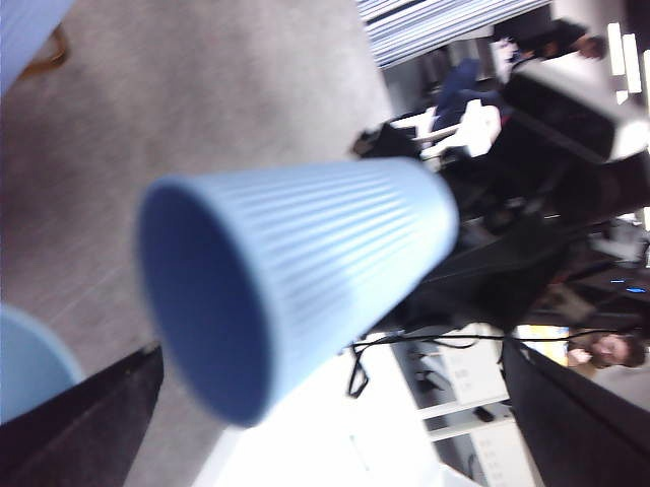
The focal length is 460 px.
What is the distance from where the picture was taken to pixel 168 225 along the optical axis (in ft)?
0.36

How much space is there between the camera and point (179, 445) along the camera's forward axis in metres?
0.30

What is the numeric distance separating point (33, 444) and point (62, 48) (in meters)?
0.28

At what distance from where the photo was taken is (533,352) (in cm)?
11.0

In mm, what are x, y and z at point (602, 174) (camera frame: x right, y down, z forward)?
(127, -33, 218)

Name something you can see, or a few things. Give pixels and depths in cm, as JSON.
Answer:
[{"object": "cup", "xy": [294, 285], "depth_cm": 10.0}]

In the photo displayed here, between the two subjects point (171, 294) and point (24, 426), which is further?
point (171, 294)

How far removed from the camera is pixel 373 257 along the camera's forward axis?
0.13 metres

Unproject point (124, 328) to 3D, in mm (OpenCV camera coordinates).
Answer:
(-128, 52, 284)

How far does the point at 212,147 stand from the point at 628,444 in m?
0.37

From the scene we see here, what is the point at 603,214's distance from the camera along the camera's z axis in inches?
8.77

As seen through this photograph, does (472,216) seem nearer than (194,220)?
No

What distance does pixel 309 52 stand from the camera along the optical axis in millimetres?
599

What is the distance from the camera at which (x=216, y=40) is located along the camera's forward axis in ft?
1.39

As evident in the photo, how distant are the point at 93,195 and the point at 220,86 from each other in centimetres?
18.0

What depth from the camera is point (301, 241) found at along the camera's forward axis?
0.10m

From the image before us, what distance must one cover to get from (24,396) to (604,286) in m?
0.29

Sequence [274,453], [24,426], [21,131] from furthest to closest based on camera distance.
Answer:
[274,453] → [21,131] → [24,426]
